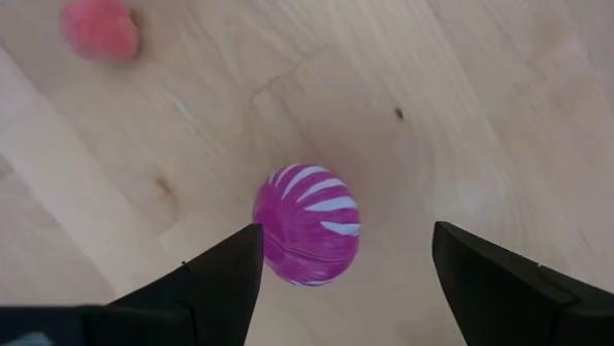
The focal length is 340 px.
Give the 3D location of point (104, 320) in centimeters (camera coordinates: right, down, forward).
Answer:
(-2.3, 1.7, 3.9)

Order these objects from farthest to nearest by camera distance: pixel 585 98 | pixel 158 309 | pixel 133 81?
pixel 133 81 → pixel 585 98 → pixel 158 309

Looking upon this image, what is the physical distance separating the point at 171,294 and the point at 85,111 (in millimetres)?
165

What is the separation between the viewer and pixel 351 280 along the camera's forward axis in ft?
0.618

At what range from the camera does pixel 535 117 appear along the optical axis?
15.4cm

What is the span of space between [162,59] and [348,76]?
94mm

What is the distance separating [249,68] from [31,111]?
128 mm

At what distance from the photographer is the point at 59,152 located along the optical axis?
7.57 inches

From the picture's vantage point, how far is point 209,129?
0.177 meters

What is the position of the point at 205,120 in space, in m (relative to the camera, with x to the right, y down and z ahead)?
(-0.053, -0.027, 0.176)

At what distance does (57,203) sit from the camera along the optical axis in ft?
0.660

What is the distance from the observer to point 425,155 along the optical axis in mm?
165

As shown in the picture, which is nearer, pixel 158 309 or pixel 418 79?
pixel 158 309

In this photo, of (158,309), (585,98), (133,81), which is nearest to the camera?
(158,309)

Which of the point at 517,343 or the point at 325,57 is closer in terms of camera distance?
the point at 517,343

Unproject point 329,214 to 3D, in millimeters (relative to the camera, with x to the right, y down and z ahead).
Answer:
(9, 16, 127)

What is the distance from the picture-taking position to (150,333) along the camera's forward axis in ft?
0.154

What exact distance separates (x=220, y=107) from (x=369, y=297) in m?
0.133

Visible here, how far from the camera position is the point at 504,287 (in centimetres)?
7.0

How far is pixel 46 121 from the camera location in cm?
18.8

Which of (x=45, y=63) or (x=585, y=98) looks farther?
(x=45, y=63)

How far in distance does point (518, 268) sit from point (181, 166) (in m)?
0.163

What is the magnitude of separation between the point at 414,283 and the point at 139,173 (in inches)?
6.52
